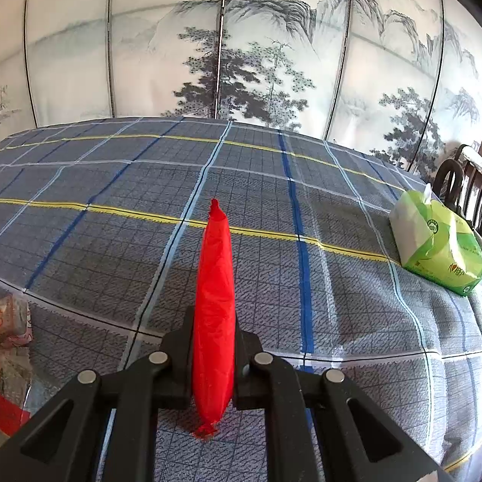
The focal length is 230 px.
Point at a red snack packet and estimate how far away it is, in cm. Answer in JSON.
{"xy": [214, 304], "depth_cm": 8.9}
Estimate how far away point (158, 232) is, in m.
0.193
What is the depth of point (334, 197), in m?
0.255
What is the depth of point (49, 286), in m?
0.146
